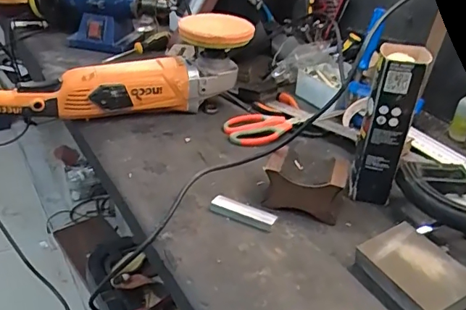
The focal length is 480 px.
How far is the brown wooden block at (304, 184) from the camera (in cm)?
59.2
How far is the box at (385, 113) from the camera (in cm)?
59.5
